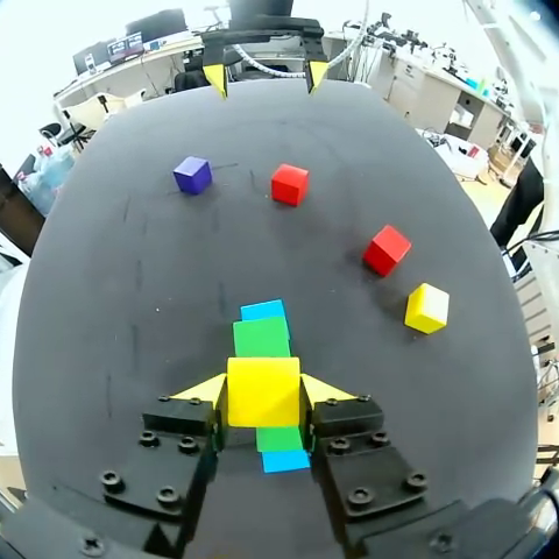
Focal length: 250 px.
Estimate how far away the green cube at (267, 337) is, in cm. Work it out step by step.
Actual size ≈ 3.0 cm
Opposite edges: (234, 337), (287, 337)
Apparent size = 287 − 234 = 53 px
Depth = focal length × actual size ÷ apparent size = 250 × 3.0 ÷ 53 = 14.2 cm
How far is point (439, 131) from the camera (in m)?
1.286
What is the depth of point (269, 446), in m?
0.110
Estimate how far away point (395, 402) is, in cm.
16.7
